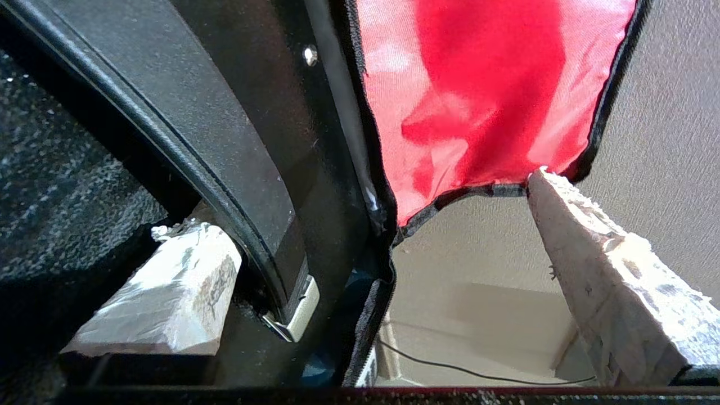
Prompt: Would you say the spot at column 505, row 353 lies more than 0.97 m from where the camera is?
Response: no

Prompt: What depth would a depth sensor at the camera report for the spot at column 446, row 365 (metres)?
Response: 0.671 m

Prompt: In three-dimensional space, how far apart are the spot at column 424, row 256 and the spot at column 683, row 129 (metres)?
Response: 0.293 m

